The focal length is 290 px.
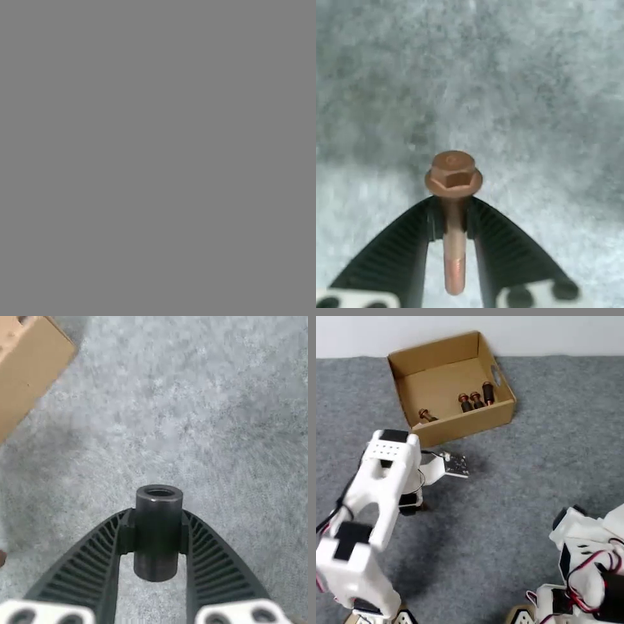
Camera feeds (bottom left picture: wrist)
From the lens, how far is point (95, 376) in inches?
13.32

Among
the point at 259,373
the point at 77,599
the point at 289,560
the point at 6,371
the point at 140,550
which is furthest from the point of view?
the point at 6,371

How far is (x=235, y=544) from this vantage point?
25.7 cm

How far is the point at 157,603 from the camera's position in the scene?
0.271 metres

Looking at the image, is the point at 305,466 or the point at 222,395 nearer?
the point at 305,466

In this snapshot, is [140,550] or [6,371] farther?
[6,371]

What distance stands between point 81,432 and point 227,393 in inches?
6.49

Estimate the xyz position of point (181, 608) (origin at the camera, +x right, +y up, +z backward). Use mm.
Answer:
(25, -127, -263)

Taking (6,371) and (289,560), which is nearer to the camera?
(289,560)

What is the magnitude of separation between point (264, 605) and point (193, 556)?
0.100 feet

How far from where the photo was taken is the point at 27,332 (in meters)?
0.292

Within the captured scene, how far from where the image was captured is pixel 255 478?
0.858ft

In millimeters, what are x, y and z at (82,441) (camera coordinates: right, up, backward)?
(-79, 32, -329)

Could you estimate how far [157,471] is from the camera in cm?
29.4

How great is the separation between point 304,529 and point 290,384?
134mm

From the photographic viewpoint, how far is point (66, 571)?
0.306 feet

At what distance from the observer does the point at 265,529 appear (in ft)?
0.824

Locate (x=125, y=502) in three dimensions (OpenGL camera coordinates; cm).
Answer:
(-2.9, -3.3, -29.9)

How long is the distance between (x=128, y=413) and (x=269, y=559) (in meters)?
0.201

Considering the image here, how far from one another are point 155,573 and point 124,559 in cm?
17.1

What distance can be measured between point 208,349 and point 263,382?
0.222 feet

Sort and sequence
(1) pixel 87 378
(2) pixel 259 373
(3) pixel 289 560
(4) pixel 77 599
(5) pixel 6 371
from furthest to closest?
(1) pixel 87 378 → (5) pixel 6 371 → (2) pixel 259 373 → (3) pixel 289 560 → (4) pixel 77 599

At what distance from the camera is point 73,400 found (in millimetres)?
343
